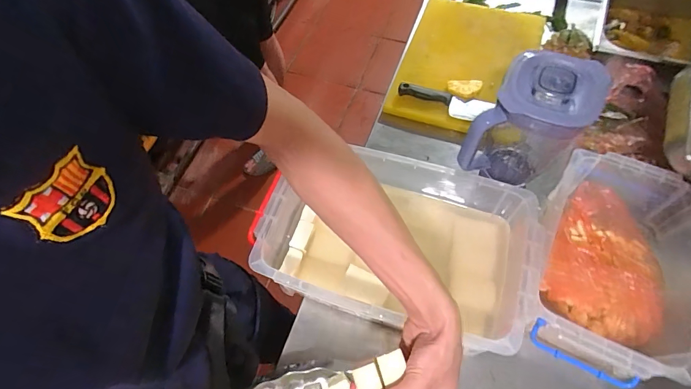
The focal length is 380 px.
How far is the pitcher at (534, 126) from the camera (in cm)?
63.4
